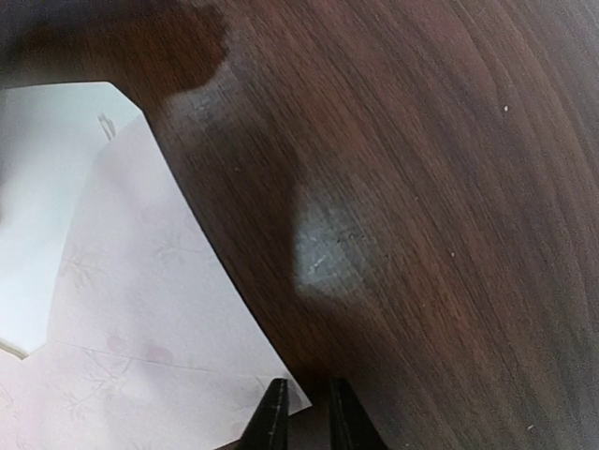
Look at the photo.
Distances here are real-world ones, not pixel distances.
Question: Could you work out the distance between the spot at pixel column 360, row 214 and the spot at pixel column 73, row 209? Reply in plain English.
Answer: Best guess: 0.10 meters.

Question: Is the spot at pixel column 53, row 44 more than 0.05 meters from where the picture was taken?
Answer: yes

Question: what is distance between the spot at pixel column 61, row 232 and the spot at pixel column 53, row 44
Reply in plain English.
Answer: Around 0.08 meters, point to point.

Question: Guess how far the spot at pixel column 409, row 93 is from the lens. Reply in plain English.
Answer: Looks like 0.10 meters.

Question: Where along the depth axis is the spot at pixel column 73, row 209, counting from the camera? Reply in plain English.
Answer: 0.09 meters or so.

